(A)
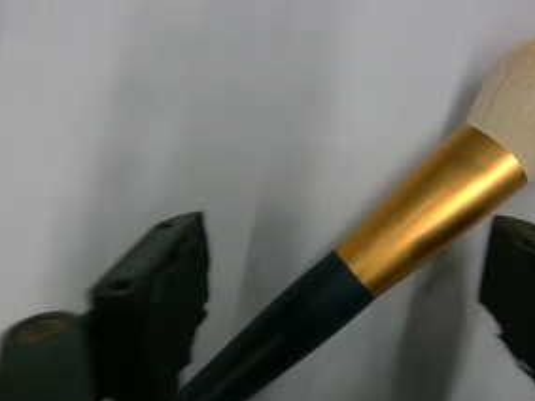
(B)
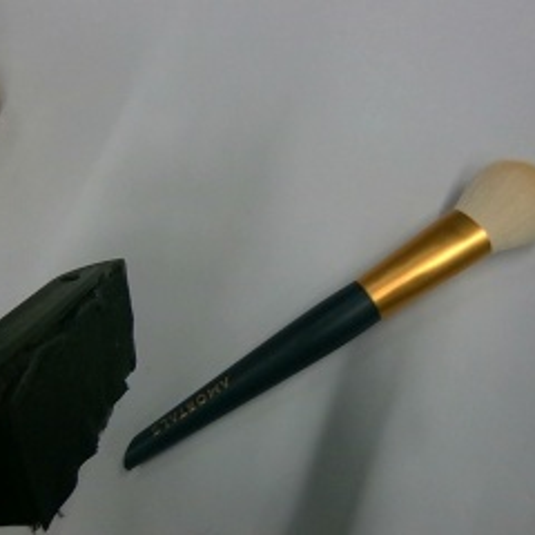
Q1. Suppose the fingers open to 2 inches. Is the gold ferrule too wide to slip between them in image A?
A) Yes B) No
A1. B

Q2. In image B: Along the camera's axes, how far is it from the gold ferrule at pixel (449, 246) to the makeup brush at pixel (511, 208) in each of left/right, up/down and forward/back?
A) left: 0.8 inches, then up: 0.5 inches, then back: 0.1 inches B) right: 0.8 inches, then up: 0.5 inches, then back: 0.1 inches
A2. B

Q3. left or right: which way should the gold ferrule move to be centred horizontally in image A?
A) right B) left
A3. B

